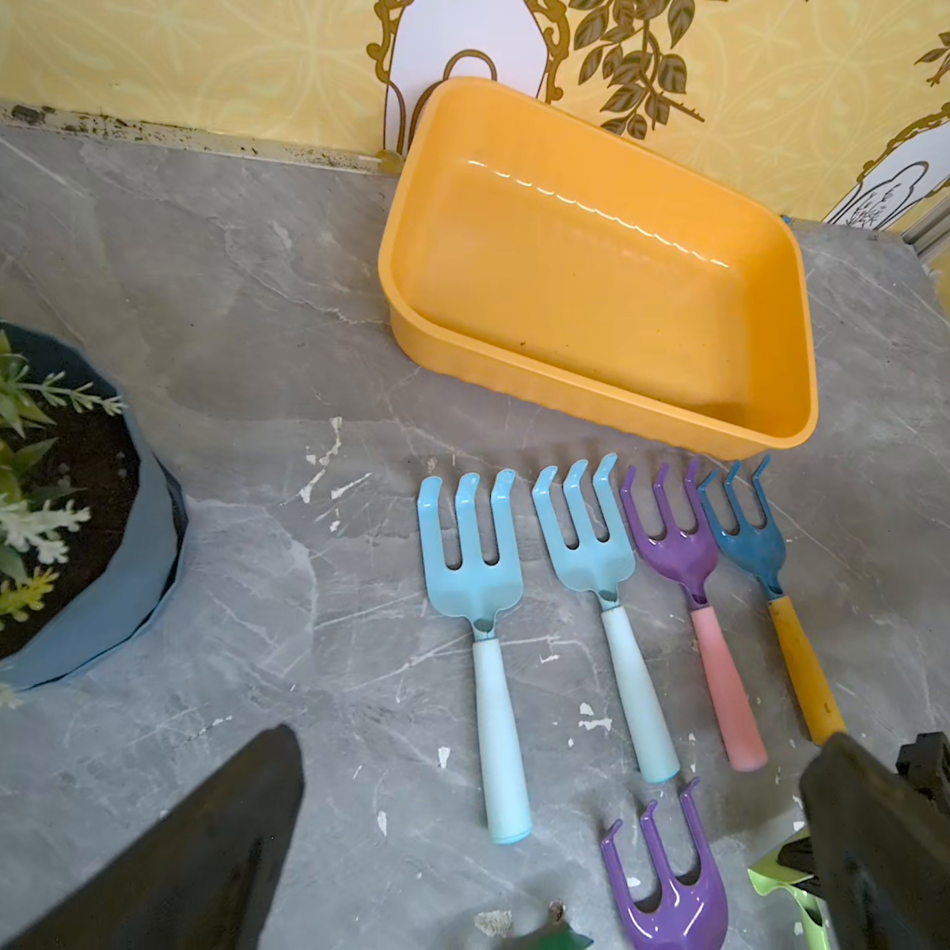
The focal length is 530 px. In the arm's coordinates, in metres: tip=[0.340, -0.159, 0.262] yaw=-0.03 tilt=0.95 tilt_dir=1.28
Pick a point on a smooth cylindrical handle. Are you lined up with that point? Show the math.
Smooth cylindrical handle: at (636, 690)
Going straight down, the gripper lands at: (398, 735)
Gap right in the picture ≈ 0.148 m
Gap up in the picture ≈ 0.023 m
Picture right, in the arm's axes = (cos(yaw), sin(yaw)) = (cos(-0.03), sin(-0.03)) = (1.000, -0.030)
Picture up, in the arm's axes = (-sin(yaw), cos(yaw)) = (0.030, 1.000)
Move = gap right × picture right + gap up × picture up = 0.148 × (1.000, -0.030) + 0.023 × (0.030, 1.000) = (0.149, 0.019) m
Goal = tip + move = (0.340, -0.159) + (0.149, 0.019) = (0.489, -0.140) m
Length of the move = √(0.149² + 0.019²) = 0.150 m
Lined up (within 0.02 m)? 0.150 ≥ 0.02, so no
